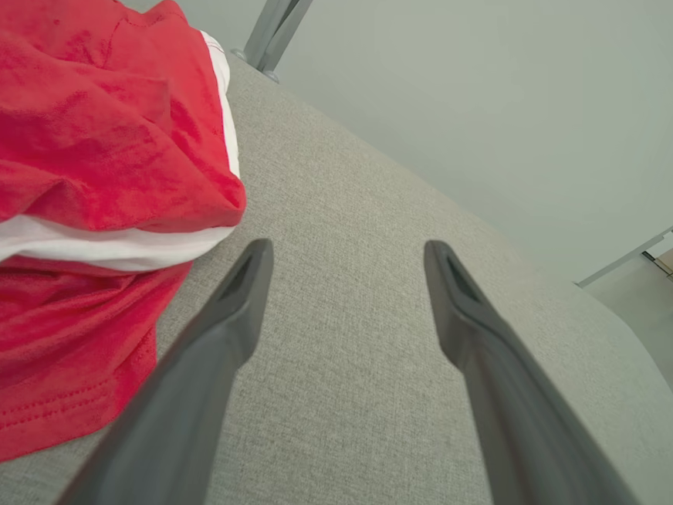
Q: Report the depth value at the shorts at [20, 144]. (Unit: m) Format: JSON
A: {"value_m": 0.115}
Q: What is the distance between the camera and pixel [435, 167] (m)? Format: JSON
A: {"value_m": 0.770}
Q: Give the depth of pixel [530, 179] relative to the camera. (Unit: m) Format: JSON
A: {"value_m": 0.773}
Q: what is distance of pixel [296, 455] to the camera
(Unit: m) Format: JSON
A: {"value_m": 0.180}
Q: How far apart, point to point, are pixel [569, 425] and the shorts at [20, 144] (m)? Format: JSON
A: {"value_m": 0.163}
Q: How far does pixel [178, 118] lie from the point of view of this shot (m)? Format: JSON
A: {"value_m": 0.186}
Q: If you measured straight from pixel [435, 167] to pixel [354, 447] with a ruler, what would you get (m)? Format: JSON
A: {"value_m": 0.665}
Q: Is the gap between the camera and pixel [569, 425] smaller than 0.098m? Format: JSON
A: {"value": true}
